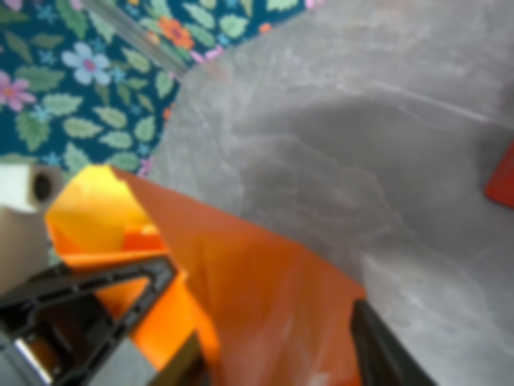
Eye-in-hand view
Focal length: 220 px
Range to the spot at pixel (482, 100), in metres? ~0.160m.
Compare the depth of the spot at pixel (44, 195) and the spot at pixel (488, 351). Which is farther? The spot at pixel (44, 195).
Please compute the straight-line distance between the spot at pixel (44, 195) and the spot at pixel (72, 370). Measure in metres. ~0.118m.
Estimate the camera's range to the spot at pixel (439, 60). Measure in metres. ~0.193m.
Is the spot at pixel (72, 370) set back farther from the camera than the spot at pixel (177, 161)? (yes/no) No.
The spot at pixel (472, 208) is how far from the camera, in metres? ~0.148m.
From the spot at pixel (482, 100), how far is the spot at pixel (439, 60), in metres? ~0.063m.
